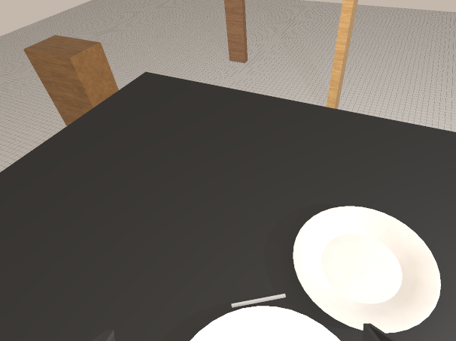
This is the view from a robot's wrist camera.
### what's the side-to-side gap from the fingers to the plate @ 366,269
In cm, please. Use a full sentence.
The horizontal offset in the image from the tool tip to the plate @ 366,269 is 18.9 cm to the right.

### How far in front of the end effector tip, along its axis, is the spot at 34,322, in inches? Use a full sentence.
Along where the gripper points, the separation between its tips and the spot at 34,322 is 10.5 in.

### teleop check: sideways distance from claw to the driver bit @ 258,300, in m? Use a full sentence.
The lateral shift required before the jaws line up with the driver bit @ 258,300 is 0.028 m to the right.

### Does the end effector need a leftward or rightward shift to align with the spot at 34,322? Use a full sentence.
Aligning the TCP with the spot at 34,322 requires a shift to the left.

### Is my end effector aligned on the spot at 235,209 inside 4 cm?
Nope

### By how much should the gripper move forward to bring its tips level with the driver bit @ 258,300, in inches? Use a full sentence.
The gripper's remaining advance to be level with the driver bit @ 258,300 is 10.5 in.

